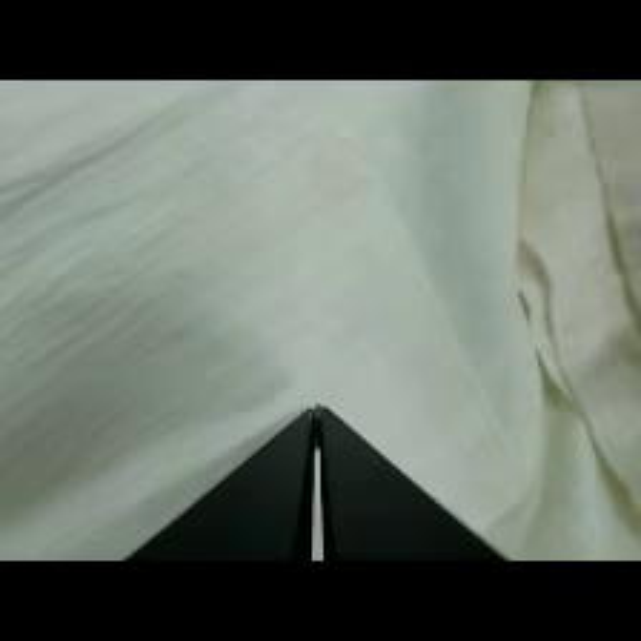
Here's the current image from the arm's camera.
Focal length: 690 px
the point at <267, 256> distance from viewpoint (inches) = 6.6
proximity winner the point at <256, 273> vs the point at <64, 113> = point at <64, 113>
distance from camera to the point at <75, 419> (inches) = 6.3
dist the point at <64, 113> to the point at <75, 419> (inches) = 2.7
